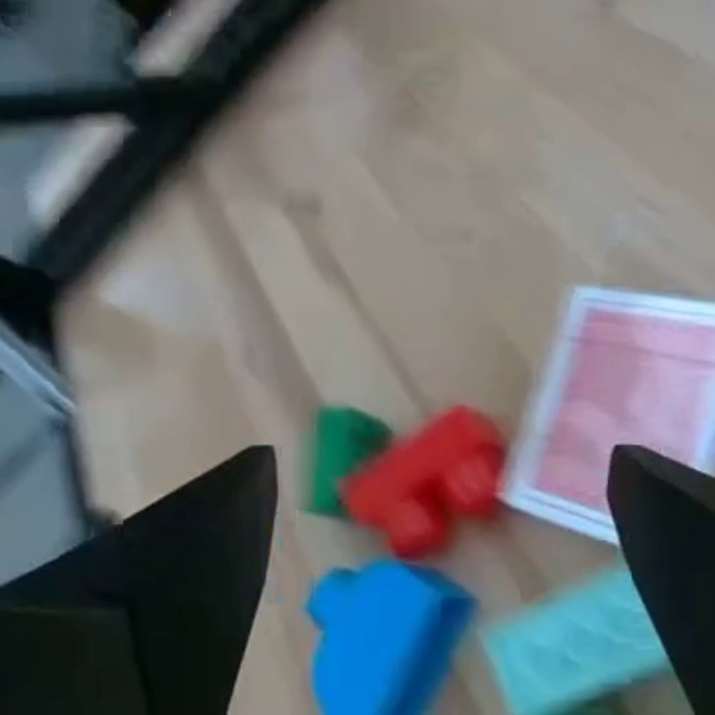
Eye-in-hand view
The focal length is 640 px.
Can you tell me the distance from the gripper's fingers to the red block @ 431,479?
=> 0.146 m
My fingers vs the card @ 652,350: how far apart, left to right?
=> right: 0.087 m
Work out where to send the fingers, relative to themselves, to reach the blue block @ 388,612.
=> left: 0.008 m, down: 0.117 m, forward: 0.096 m
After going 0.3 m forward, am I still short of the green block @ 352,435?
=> no
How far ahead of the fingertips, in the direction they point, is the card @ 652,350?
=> 0.121 m
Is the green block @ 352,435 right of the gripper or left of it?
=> left
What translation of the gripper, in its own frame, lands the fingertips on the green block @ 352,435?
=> left: 0.023 m, down: 0.073 m, forward: 0.155 m
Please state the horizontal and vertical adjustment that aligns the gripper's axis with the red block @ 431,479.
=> right: 0.009 m, down: 0.076 m
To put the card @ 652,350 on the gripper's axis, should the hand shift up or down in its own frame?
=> down
